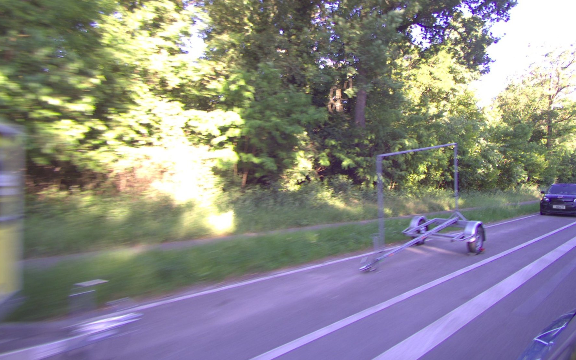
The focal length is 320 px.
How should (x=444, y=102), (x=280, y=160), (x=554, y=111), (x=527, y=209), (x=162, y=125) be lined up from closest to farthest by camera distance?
(x=162, y=125), (x=280, y=160), (x=527, y=209), (x=444, y=102), (x=554, y=111)

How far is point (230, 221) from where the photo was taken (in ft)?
31.5

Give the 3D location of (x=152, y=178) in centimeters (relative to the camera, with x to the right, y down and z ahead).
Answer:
(-443, -6, 1045)

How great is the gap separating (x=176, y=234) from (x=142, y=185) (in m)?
2.79

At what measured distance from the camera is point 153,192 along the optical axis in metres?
10.2

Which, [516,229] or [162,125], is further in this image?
[162,125]

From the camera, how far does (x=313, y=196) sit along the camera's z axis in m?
13.0

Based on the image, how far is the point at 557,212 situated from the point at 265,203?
14701mm

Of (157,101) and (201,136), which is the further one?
(201,136)

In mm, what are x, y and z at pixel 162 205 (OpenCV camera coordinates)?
(-3847, 750, 9768)

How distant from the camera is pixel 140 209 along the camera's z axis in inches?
356

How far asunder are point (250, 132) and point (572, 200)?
1493 cm

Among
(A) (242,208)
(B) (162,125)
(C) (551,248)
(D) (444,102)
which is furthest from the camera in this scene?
(D) (444,102)

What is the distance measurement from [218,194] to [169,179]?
8.38ft

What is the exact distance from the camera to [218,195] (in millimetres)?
11313

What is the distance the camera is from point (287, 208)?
39.4 ft

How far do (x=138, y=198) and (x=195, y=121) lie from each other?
3082 millimetres

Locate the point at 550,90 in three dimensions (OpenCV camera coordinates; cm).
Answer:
(3519, -1154, 4324)

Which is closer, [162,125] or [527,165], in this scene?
[162,125]

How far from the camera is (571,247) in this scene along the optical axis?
7.41 meters

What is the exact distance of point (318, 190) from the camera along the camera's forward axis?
49.5ft

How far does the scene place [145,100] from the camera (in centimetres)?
1010

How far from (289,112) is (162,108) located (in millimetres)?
4826
